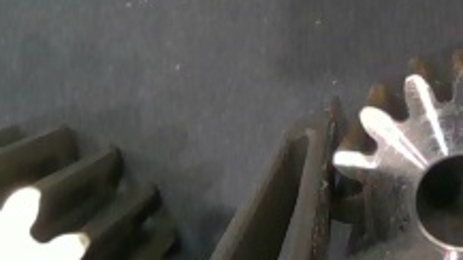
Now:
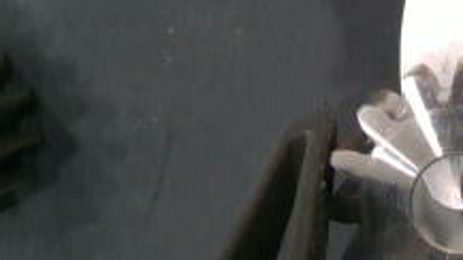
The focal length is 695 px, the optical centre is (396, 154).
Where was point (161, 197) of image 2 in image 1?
out of view
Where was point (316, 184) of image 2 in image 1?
on the gripper
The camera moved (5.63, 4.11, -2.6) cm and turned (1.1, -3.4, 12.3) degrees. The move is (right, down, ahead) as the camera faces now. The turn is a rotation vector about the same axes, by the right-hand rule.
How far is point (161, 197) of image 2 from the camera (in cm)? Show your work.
Same point in image 1: out of view, so can't triangulate
Depth ≈ 16.8 cm
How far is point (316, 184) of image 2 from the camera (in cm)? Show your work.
Same point in image 1: it moves with the camera, so can't triangulate
Depth ≈ 9.9 cm
